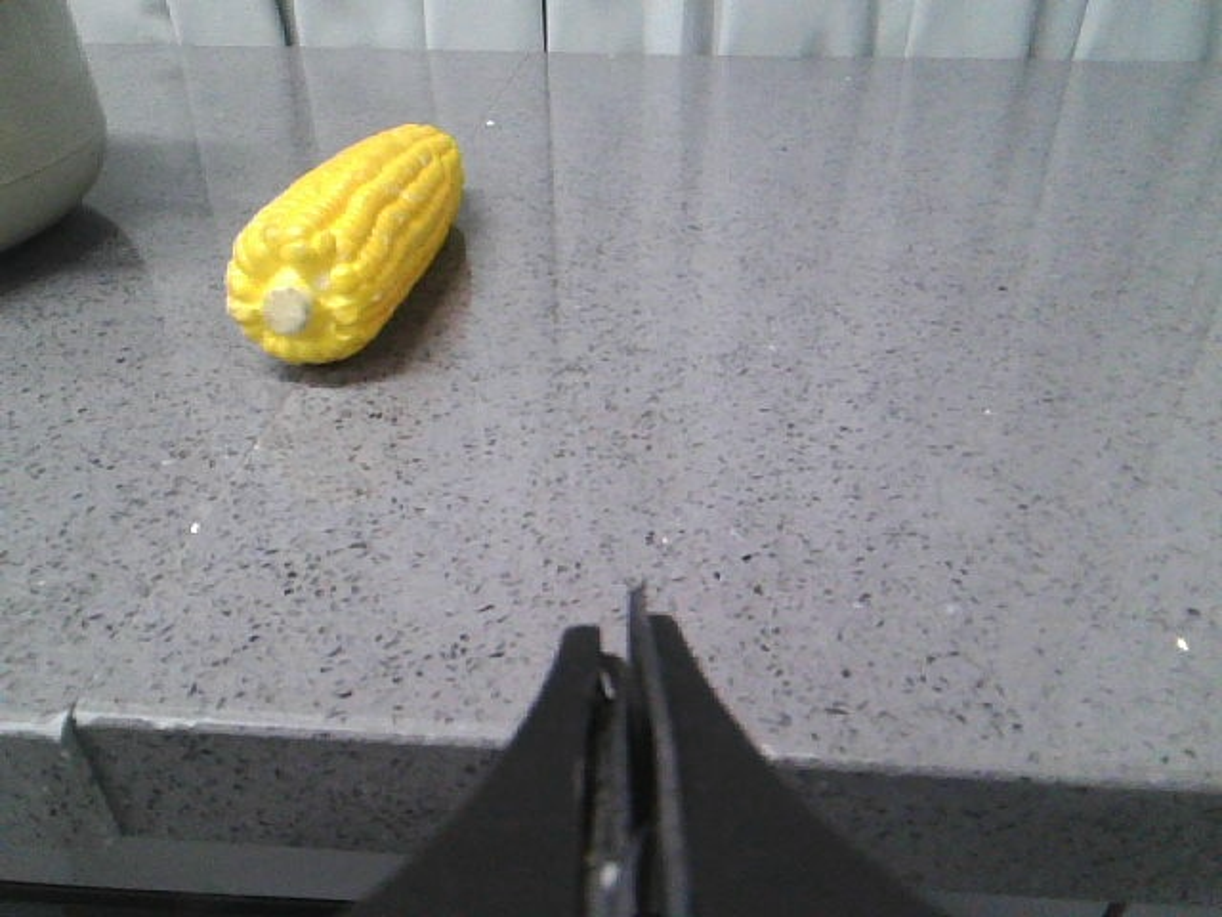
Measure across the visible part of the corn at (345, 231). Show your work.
Real size ≈ 5.0 cm
Endpoints: (295, 181), (408, 295)
Size in pixels = √((408 - 295)² + (295 - 181)²) = 161 px
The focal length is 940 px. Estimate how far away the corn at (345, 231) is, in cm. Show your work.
Depth = focal length · real size / size in pixels = 940 · 5.0 / 161 = 29.2 cm
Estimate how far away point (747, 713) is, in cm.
18.3
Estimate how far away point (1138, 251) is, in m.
0.383
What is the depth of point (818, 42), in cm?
69.9
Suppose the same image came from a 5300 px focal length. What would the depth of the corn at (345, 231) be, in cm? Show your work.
Depth = focal length · real size / size in pixels = 5300 · 5.0 / 161 = 164.6 cm
